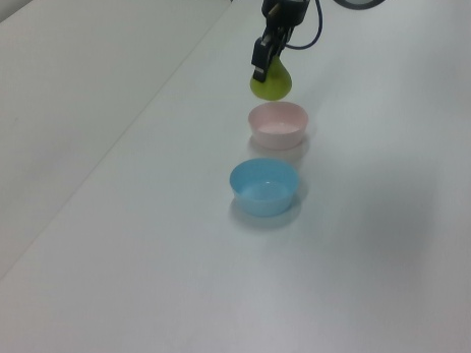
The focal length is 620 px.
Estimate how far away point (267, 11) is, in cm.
102.1
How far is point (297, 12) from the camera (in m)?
1.006
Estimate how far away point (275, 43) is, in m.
1.055
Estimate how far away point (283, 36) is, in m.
1.050
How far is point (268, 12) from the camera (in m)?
1.020
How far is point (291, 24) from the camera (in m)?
1.021
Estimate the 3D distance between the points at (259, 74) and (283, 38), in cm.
8.1
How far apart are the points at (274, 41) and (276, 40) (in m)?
0.005
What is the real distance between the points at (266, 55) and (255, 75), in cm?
7.5
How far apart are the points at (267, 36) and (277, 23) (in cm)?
2.7
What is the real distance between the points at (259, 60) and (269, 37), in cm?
5.0
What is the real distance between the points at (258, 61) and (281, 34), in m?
0.059
